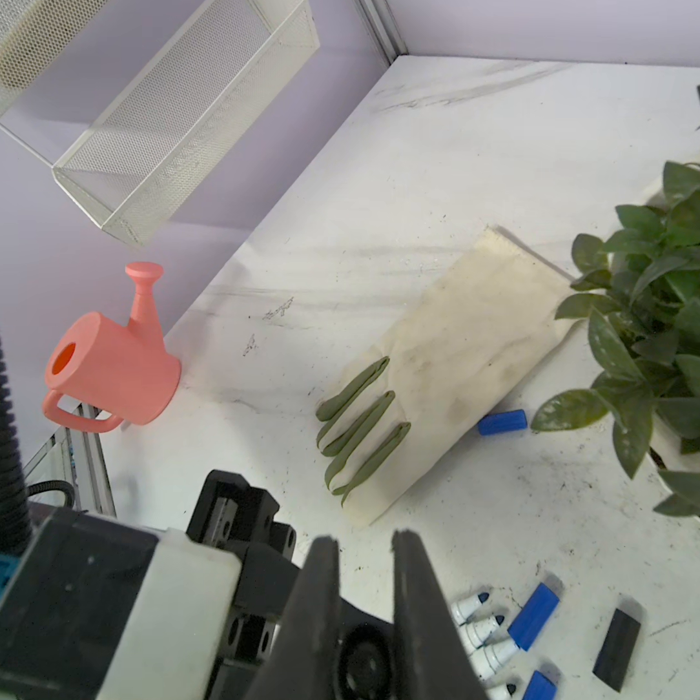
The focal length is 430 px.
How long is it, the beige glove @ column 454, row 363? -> 257 mm
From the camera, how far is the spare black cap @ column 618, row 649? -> 229 mm
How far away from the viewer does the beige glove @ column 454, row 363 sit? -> 356 mm
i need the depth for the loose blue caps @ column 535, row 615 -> 253 mm
